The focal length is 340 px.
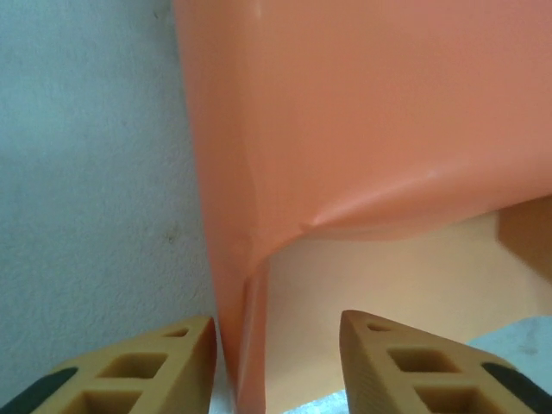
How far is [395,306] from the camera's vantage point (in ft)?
0.455

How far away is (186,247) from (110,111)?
5.3 centimetres

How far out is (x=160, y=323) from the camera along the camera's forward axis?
0.365 feet

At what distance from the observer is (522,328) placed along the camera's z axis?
0.164 metres

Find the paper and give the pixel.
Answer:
(362, 121)

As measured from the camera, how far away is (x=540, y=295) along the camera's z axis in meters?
0.168

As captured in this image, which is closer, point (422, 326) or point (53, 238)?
point (53, 238)

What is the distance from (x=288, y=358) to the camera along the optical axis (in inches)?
4.76

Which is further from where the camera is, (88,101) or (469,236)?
(469,236)

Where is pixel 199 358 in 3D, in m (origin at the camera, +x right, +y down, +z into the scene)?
(-0.017, 0.036, 0.078)

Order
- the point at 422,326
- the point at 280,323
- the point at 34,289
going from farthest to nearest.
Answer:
1. the point at 422,326
2. the point at 280,323
3. the point at 34,289

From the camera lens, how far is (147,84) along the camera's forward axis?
11.9 centimetres

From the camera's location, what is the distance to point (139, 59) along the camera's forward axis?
12.0 cm

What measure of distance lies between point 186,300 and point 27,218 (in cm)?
5.6

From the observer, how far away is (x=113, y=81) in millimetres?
116

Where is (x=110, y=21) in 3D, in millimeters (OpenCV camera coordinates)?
(-57, -65, 118)

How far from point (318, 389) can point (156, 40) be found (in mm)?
142

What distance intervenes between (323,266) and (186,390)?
0.072 m
